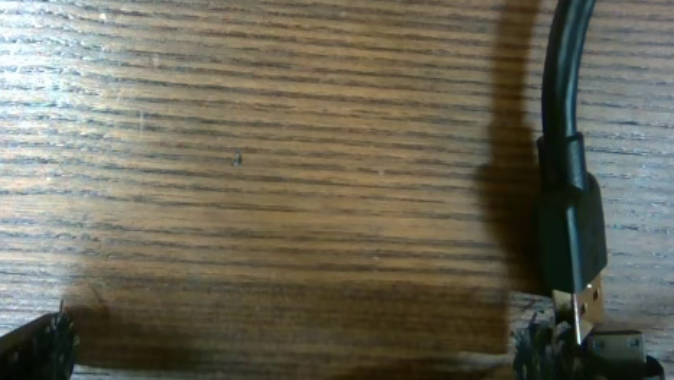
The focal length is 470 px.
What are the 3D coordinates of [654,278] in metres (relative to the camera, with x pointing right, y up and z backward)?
(0.069, -0.019, -0.108)

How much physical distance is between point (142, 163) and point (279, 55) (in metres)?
0.03

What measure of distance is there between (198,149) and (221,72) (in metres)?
0.02

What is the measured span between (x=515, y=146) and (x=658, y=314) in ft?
0.17

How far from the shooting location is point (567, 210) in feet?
0.29

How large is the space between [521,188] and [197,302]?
72 millimetres

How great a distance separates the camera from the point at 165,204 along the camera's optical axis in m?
0.09

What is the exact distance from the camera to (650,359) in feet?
0.35

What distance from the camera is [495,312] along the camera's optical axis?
105mm

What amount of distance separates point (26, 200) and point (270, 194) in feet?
0.16

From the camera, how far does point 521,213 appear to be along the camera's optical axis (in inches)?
3.96

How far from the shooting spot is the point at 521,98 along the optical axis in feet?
0.31

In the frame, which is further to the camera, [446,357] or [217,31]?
[446,357]

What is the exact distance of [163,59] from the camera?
0.282 ft

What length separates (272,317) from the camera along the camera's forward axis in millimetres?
100

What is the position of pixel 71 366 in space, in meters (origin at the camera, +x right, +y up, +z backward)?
(-0.055, -0.036, -0.093)

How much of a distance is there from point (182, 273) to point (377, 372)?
0.05 metres

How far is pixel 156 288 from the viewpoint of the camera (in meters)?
0.10

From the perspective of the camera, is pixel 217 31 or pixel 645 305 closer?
pixel 217 31

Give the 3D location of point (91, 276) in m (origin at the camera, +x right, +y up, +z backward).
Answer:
(-0.051, -0.018, -0.093)
